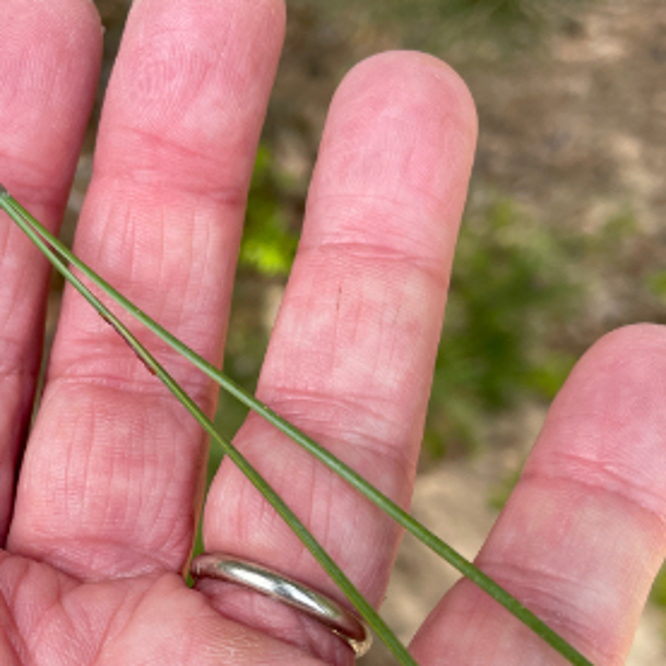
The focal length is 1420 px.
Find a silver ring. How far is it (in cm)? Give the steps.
Location: (287, 595)
Endpoints: (195, 559), (371, 635)
Apparent size = √((371 - 195)² + (635 - 559)²) = 192 px
Real size ≈ 2.2 cm
Distance from the camera = focal length × real size / apparent size = 1420 × 2.2 / 192 = 16.3 cm
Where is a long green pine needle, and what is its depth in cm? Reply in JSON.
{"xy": [337, 580], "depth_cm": 15.2}
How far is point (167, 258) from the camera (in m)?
0.183
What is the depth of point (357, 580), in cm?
16.9
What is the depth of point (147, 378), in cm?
18.0
